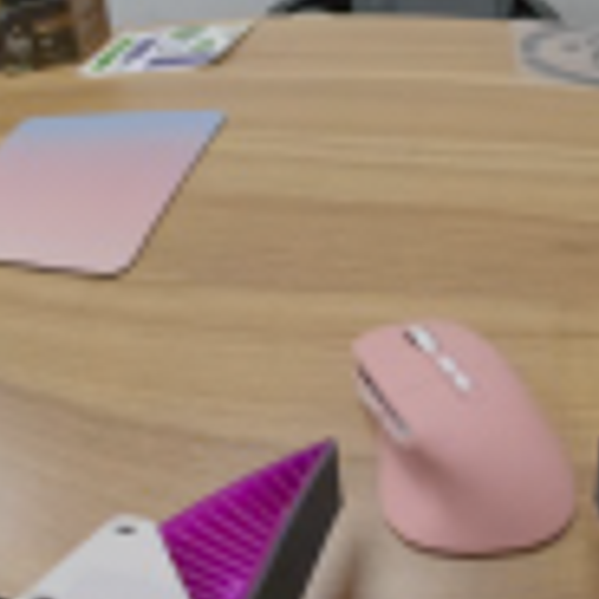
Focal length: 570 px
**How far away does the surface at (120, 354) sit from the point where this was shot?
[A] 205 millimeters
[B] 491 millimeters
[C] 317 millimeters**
[C] 317 millimeters

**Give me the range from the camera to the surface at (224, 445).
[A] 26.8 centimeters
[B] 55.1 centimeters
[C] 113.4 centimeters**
[A] 26.8 centimeters

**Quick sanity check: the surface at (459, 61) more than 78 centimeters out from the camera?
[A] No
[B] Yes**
[A] No

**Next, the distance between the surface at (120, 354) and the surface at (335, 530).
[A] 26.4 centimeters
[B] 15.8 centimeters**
[B] 15.8 centimeters

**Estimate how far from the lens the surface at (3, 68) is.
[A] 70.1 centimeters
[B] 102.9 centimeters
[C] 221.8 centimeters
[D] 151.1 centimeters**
[A] 70.1 centimeters

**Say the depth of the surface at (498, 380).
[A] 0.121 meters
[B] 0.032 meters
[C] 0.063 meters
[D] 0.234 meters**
[D] 0.234 meters

